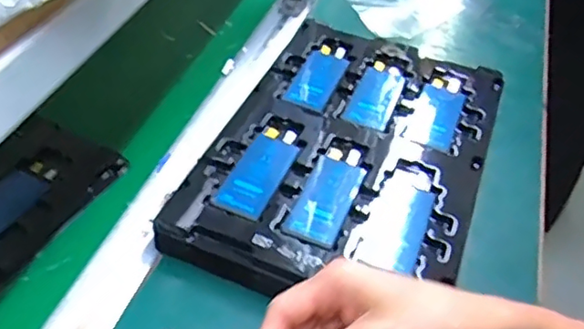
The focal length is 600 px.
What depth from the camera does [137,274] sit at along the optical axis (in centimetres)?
46.7

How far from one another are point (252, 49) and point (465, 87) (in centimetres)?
24.0

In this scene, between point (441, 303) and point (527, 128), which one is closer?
point (441, 303)

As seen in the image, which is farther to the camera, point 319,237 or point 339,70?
point 339,70

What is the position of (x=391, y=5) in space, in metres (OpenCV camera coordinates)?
(0.127, -0.203, 0.753)

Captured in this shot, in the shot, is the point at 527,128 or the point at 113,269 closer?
the point at 113,269

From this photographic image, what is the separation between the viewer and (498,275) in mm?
487

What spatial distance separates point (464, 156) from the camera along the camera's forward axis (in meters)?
0.536

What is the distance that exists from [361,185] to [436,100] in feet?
0.478

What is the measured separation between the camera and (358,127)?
554mm

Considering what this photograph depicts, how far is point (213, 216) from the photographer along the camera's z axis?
46.9cm

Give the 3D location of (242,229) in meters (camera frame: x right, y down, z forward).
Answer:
(-0.038, 0.050, 0.461)

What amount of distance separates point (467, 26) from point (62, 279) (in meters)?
0.569

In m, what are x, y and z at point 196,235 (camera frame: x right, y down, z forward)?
(-0.073, 0.055, 0.459)

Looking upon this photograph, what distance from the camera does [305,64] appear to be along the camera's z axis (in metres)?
0.620

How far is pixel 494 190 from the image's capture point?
54.5cm

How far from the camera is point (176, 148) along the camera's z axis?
0.561 m

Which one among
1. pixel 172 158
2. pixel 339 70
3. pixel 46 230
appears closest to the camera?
pixel 46 230

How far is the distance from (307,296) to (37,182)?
29.5 cm

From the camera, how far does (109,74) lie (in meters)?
0.867

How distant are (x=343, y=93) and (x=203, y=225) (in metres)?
0.212

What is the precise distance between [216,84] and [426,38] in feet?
0.866

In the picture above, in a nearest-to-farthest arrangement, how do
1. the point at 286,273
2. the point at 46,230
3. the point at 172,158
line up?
the point at 286,273, the point at 46,230, the point at 172,158
